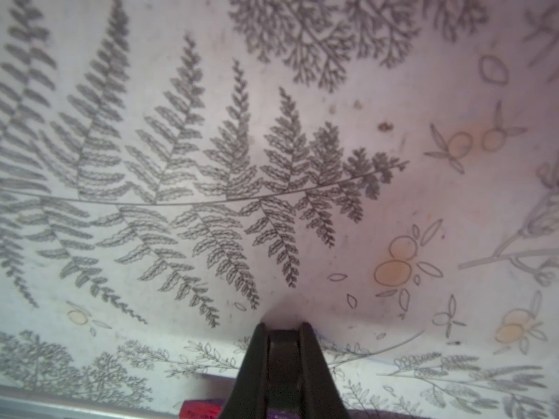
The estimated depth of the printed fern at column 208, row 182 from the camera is 0.073 m.
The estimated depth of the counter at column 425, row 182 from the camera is 0.069 m.
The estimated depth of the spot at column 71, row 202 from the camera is 0.078 m.
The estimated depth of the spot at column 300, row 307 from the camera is 0.092 m.
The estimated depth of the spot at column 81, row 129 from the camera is 0.068 m.
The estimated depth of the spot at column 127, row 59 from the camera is 0.060 m.
